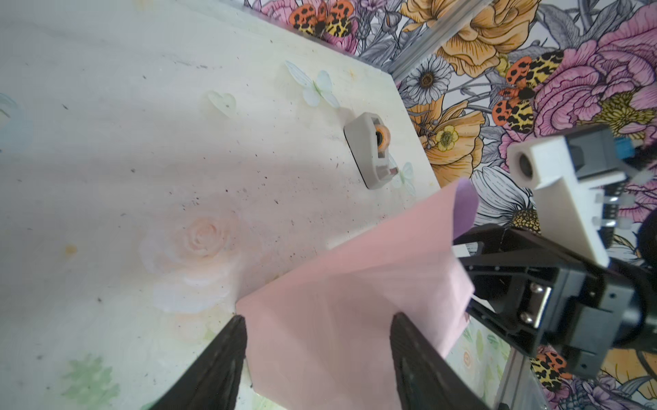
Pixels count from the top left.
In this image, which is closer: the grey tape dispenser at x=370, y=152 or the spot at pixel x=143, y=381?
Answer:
The spot at pixel x=143, y=381 is nearer.
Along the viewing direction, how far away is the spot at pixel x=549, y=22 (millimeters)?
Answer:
It's 474 millimeters away.
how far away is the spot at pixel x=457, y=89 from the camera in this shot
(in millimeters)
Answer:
Roughly 609 millimeters.
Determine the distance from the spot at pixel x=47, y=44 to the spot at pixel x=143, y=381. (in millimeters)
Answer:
Around 270 millimeters.
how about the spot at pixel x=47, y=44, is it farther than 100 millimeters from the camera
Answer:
yep
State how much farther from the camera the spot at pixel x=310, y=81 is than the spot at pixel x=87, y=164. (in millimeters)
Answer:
Around 225 millimeters deeper.
